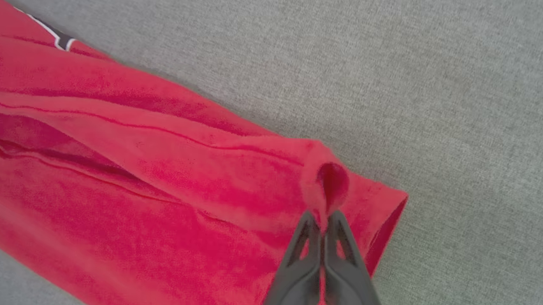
Q: please estimate depth for point (475, 115)
A: 15.8 cm
Q: Camera distance of point (183, 184)?
A: 17.8 cm
Q: What's the distance to point (148, 272) from the camera position?
A: 18.4 cm
Q: Does the camera see point (187, 82) at a greater distance than point (458, 90)?
A: yes
Q: Tell me the distance from the camera to point (186, 9).
A: 21.2 cm
